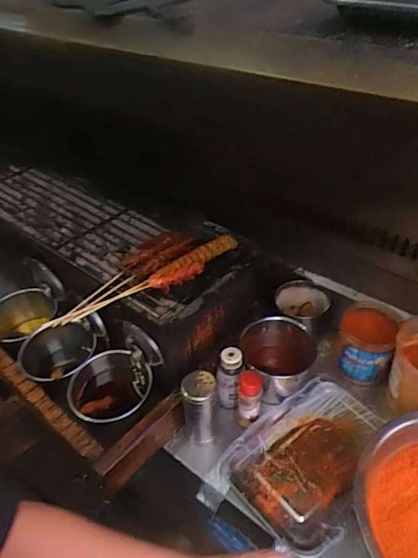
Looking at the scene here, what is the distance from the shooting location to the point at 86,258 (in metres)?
0.88

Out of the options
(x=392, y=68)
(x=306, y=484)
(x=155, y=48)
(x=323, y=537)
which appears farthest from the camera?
(x=306, y=484)

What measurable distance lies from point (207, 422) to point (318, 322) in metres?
0.47

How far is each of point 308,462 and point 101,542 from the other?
0.47 m

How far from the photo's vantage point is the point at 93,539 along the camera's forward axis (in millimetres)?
436

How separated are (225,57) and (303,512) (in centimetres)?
69.4

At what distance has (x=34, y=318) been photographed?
1.07 m

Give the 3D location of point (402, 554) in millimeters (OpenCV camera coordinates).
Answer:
(298, 424, 667)

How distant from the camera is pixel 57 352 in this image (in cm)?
97.4

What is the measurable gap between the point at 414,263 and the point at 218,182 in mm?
419

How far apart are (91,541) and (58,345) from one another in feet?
1.95

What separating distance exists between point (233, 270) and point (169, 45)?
434mm

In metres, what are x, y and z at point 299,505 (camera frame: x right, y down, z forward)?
(0.153, 0.384, 0.732)

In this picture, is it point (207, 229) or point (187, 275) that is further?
point (207, 229)

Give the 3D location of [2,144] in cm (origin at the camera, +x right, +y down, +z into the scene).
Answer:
(-60.5, -39.3, 126.8)

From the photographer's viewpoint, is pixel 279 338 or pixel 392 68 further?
pixel 279 338

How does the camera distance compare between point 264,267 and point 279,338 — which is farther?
point 264,267

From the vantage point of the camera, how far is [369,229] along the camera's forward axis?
84.3cm

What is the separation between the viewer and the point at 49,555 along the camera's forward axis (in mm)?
421

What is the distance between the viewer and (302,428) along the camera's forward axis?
84.3cm

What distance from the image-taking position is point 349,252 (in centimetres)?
90.6

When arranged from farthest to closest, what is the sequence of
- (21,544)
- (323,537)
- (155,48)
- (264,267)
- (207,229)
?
1. (264,267)
2. (207,229)
3. (323,537)
4. (155,48)
5. (21,544)

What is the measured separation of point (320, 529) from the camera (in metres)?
0.69
